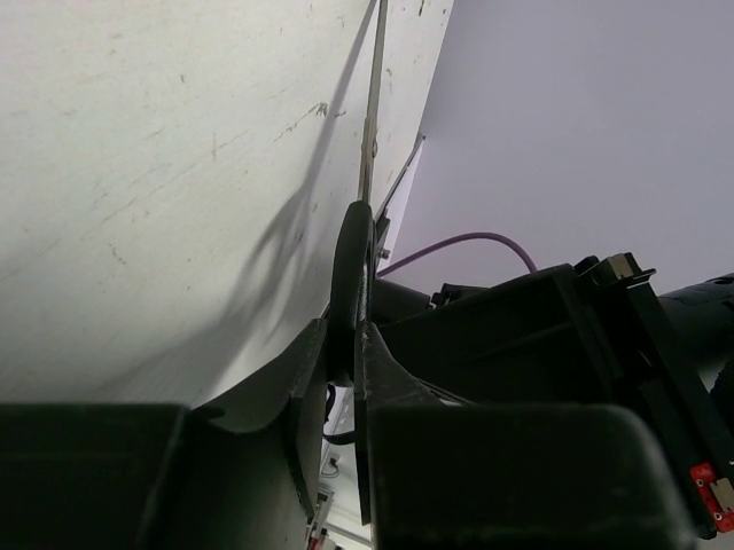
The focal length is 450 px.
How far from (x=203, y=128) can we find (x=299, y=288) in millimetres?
135

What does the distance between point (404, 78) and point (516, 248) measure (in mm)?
236

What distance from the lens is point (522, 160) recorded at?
55.6cm

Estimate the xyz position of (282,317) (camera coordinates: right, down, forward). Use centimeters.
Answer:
(-3.5, 1.8, 21.0)

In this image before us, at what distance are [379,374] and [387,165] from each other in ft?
0.95

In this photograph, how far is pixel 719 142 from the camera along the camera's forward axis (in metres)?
0.48

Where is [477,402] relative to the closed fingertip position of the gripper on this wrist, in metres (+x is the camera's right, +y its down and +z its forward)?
(0.052, 0.032, 0.027)

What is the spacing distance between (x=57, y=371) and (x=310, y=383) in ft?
0.15

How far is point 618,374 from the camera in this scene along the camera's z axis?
165 mm

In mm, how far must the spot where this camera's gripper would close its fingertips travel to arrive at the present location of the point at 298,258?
63

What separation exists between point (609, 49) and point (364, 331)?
0.49m

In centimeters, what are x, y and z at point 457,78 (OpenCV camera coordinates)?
(11.4, -23.2, 51.8)

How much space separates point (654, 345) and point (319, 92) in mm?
149

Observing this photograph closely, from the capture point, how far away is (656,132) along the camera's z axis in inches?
19.30

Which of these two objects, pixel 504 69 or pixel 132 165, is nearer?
pixel 132 165

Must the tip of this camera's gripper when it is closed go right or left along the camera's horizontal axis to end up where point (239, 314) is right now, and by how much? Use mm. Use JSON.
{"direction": "left", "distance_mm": 35}

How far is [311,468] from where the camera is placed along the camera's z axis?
0.09 meters

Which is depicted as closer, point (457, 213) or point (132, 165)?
point (132, 165)

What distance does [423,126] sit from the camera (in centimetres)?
56.6

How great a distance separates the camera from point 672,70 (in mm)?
451

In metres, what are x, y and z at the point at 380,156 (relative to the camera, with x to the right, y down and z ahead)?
(0.015, -0.086, 0.313)

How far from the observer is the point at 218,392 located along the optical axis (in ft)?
0.52

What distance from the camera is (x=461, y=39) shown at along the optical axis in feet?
1.61

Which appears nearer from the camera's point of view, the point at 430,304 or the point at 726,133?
the point at 430,304

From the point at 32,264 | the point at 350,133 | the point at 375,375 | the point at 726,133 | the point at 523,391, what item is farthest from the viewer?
the point at 726,133

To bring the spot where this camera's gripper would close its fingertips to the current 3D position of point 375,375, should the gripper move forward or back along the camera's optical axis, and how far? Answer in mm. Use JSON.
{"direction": "back", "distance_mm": 55}

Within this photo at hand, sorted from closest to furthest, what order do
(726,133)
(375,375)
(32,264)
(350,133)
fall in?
(32,264) → (375,375) → (350,133) → (726,133)
